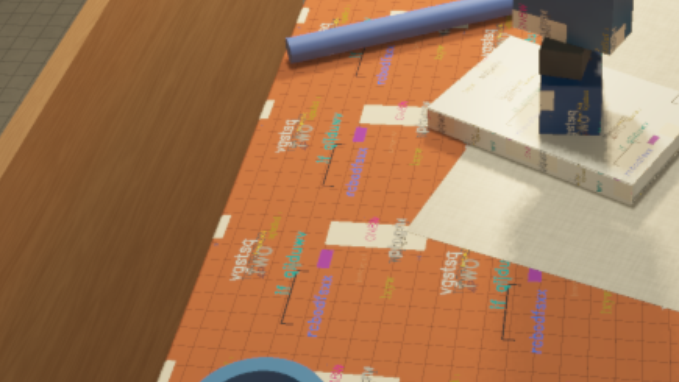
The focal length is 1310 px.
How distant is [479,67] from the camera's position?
1.205 m

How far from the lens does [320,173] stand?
44.70 inches

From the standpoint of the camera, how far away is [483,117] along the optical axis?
114.4 cm

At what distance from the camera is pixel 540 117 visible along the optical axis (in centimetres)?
110.8

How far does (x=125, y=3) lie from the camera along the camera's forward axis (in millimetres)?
1192

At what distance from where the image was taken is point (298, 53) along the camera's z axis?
4.128 ft

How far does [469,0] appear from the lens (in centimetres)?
129.2

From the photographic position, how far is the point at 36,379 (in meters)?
1.048

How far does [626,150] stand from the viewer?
3.585 ft
